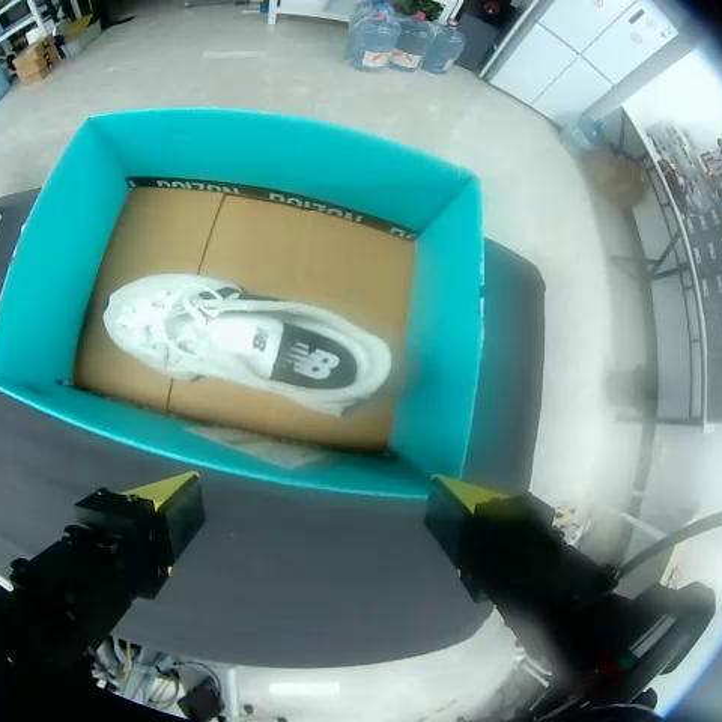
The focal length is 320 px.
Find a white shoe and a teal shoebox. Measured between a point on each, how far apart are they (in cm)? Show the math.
White shoe: pixel (190, 327), depth: about 25.5 cm
Teal shoebox: pixel (364, 173), depth: about 27.4 cm
Difference in the image plane: about 22.1 cm
Depth difference = 27.4 - 25.5 = 1.9 cm
Straight-line distance = sqrt(difference in the image plane^2 + depth difference^2) = sqrt(22.1^2 + 1.9^2) = 22.2 cm
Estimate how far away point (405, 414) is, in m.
0.333
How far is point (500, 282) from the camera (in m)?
0.405
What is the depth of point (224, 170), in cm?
29.9
